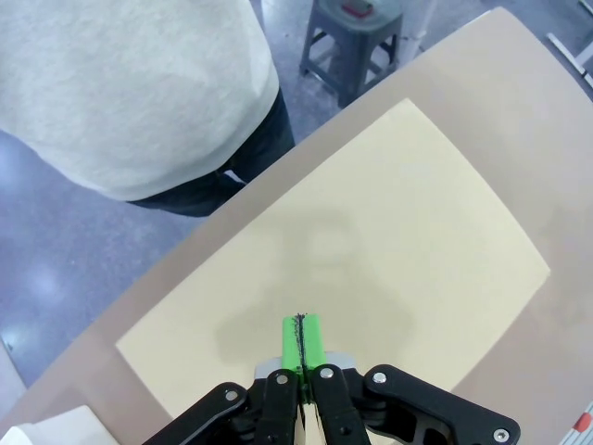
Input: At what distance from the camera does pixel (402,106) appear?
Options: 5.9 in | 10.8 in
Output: 10.8 in
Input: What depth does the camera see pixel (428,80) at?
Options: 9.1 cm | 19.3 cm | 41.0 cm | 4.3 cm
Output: 41.0 cm
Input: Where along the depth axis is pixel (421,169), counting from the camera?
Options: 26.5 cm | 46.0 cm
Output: 26.5 cm
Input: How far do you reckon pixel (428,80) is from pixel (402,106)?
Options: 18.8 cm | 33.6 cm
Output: 18.8 cm
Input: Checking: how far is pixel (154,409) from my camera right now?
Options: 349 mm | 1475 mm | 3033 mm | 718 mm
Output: 349 mm
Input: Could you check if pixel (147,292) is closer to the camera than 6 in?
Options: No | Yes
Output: No
